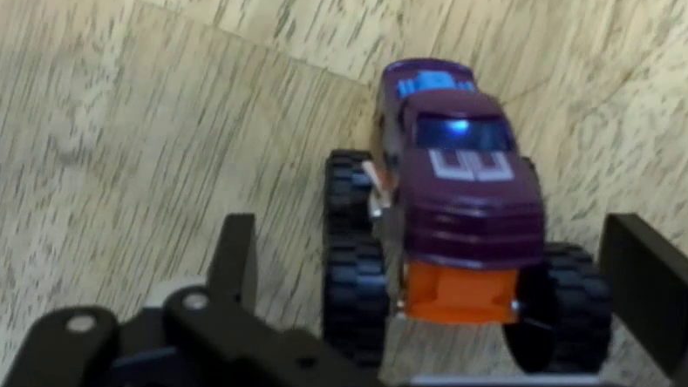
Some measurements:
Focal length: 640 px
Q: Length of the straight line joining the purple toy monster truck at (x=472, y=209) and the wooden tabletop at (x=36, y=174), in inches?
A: approximately 4.7 in
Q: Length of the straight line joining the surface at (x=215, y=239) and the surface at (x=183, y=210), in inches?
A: approximately 0.5 in
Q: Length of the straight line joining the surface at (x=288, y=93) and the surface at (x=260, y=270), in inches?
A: approximately 2.0 in
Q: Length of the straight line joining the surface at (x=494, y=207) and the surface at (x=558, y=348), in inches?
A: approximately 1.4 in
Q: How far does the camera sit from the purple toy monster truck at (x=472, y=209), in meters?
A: approximately 0.119 m
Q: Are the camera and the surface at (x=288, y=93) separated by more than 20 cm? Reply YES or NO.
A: NO
